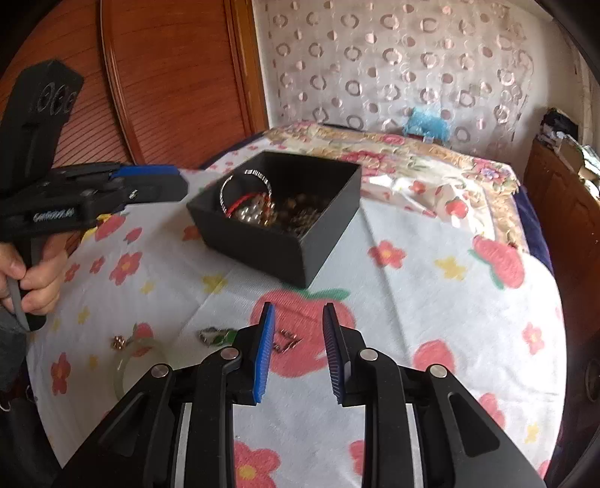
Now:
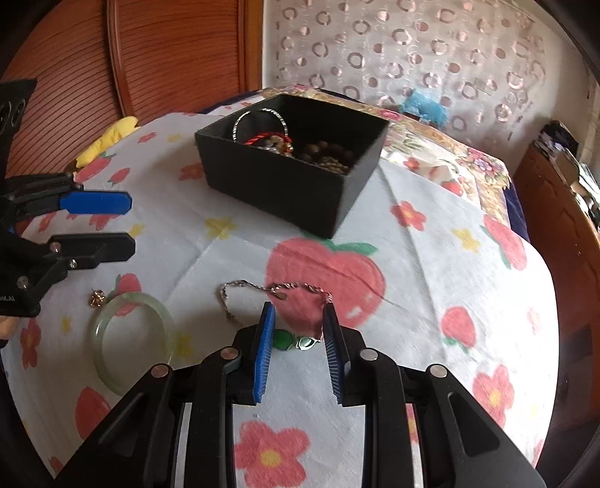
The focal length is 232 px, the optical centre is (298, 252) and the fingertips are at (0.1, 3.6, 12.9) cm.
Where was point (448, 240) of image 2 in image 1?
[428, 273]
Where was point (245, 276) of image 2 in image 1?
[233, 324]
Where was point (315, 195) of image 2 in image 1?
[281, 254]
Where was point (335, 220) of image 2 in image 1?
[304, 274]
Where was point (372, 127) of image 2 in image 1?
[343, 174]
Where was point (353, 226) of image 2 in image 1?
[329, 273]
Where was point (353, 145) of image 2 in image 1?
[328, 194]
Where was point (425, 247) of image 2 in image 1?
[400, 285]
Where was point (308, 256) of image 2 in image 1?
[285, 306]
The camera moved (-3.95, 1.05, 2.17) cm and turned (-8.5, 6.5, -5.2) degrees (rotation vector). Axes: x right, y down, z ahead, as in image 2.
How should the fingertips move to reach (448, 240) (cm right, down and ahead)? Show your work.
Match in image 1: (428, 273)
Lens distortion: too large to triangulate
Estimated depth: about 17.4 cm
Right of the camera: about 13.3 cm
Down from the camera: about -1.1 cm
Offset = (right, down, depth) - fingertips = (13.3, -1.1, 17.4) - (0.1, 3.6, 12.9) = (13.2, -4.7, 4.5) cm
Would closing now pinch that exact spot? no
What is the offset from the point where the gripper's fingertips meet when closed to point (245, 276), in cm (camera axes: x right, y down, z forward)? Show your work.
Match in image 1: (233, 324)
Lens distortion: too large to triangulate
Estimated depth: about 14.6 cm
Right of the camera: about -3.5 cm
Down from the camera: about 1.5 cm
Offset = (right, down, depth) - fingertips = (-3.5, 1.5, 14.6) - (0.1, 3.6, 12.9) = (-3.6, -2.1, 1.7) cm
Would closing now pinch that exact spot? no
